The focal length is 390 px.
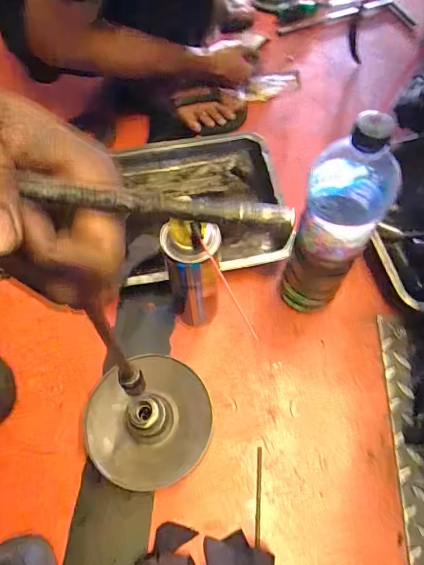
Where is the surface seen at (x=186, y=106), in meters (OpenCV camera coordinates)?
(-0.048, -0.332, 0.728)

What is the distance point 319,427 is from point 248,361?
0.125m

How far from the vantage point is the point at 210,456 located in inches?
19.18

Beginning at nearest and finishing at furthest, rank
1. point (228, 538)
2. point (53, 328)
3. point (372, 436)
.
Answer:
point (228, 538)
point (372, 436)
point (53, 328)

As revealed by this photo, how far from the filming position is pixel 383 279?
0.566 m

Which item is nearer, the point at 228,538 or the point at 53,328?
the point at 228,538

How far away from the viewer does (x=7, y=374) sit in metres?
0.527

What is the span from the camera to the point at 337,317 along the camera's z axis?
561 mm

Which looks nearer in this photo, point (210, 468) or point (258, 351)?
point (210, 468)

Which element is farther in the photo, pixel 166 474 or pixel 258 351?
pixel 258 351

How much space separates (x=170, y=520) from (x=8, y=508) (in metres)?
0.196

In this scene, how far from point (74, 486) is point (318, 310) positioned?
0.396 m

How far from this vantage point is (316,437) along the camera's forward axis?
1.643 ft

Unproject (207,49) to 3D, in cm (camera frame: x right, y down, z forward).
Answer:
(-0.8, -40.5, 67.0)

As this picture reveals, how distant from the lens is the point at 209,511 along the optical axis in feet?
1.525

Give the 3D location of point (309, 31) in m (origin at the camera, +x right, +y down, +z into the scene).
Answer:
(0.221, -0.575, 0.880)

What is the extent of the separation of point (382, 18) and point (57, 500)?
3.679ft

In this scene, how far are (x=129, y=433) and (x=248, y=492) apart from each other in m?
0.164

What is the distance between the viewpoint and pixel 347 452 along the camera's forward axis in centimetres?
49.1

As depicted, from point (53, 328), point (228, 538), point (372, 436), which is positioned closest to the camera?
point (228, 538)

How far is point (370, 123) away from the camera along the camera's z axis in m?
0.307

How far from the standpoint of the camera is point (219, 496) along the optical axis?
471mm

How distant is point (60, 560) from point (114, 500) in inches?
3.13
